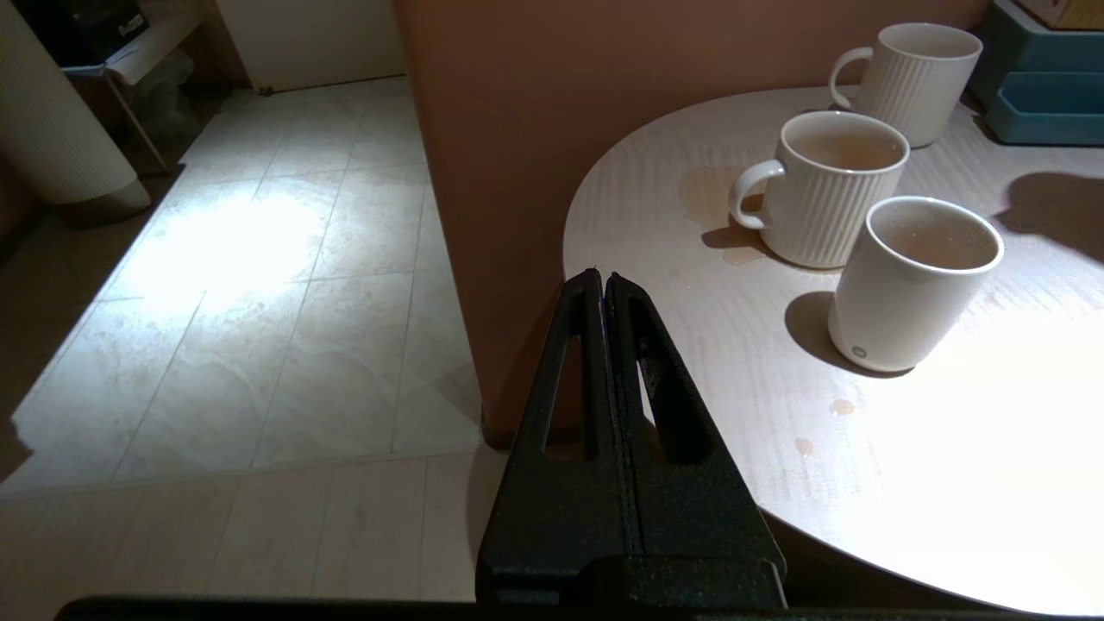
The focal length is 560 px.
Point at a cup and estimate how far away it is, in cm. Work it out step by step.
Position in the image: (912, 284)
Opposite edges: (847, 358), (956, 205)
Apparent size = √((956 - 847)² + (358 - 205)²) = 188 px
Real size ≈ 11.8 cm
Depth = focal length × real size / apparent size = 560 × 11.8 / 188 = 35.1 cm
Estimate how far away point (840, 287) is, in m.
0.377
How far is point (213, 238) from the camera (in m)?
1.667
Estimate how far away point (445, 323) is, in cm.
140.3
